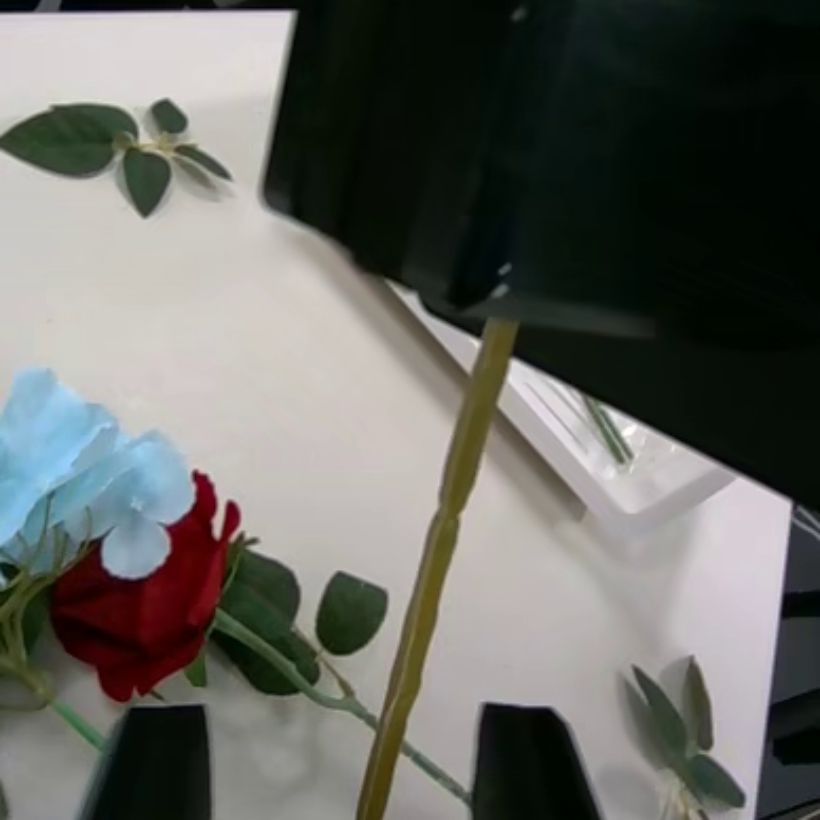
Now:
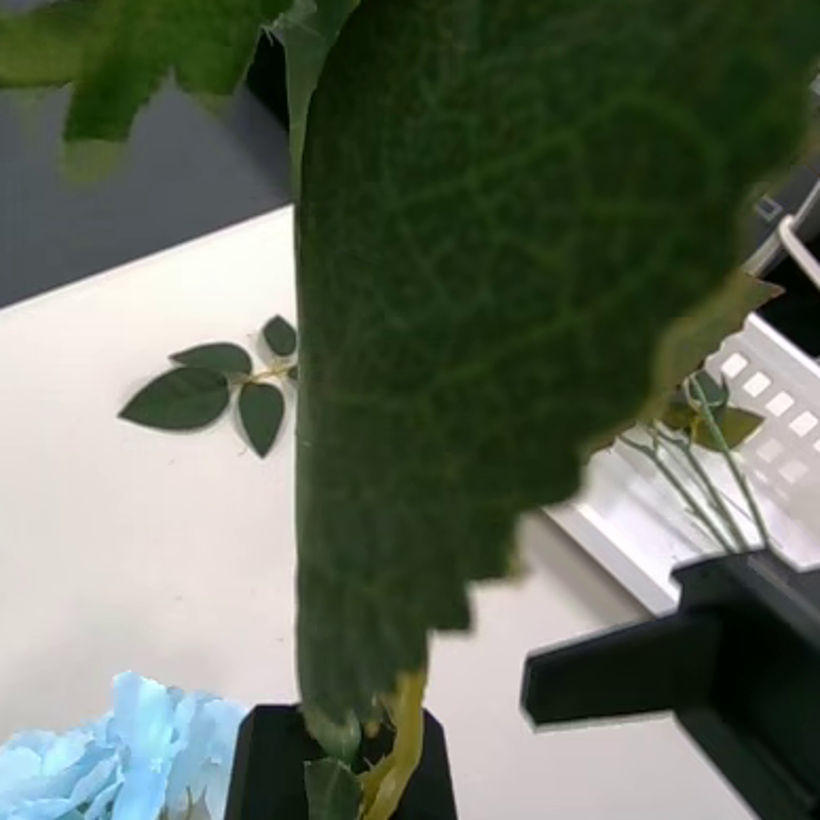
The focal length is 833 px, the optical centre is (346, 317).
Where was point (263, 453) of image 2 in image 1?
[145, 213]
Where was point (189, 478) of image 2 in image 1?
[67, 217]
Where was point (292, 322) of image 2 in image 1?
[184, 108]
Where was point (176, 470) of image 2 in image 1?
[53, 207]
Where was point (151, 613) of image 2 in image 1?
[18, 327]
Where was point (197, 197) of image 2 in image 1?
hidden
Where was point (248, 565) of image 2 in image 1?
[124, 307]
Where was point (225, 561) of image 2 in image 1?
[100, 298]
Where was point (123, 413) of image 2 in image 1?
out of view
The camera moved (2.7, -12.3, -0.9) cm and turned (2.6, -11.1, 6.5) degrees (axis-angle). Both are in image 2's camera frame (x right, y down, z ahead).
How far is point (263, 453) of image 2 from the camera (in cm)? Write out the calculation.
Same point in image 1: (145, 213)
Lens distortion: small
Corrected for the turn = (145, 213) rotated by (-2.6, 11.1, -6.5) degrees = (302, 267)
Parallax in y = 267 - 453 = -186 px
Pixels from centre = 267 - 317 = -50 px
Depth = (focal length * move down - pixels from centre * move ahead) / parallax = (833 * (-12.3) - (-50) * (-0.9)) / (-186) = (-10245.9 - 45) / (-186) = -10290.9 / (-186) = 55.3 cm
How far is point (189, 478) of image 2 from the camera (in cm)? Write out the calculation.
Same point in image 1: (67, 217)
Lens distortion: small
Corrected for the turn = (67, 217) rotated by (-2.6, 11.1, -6.5) degrees = (231, 281)
Parallax in y = 281 - 478 = -197 px
Pixels from centre = 281 - 317 = -36 px
Depth = (focal length * move down - pixels from centre * move ahead) / parallax = (833 * (-12.3) - (-36) * (-0.9)) / (-197) = (-10245.9 - 32.4) / (-197) = -10278.3 / (-197) = 52.2 cm
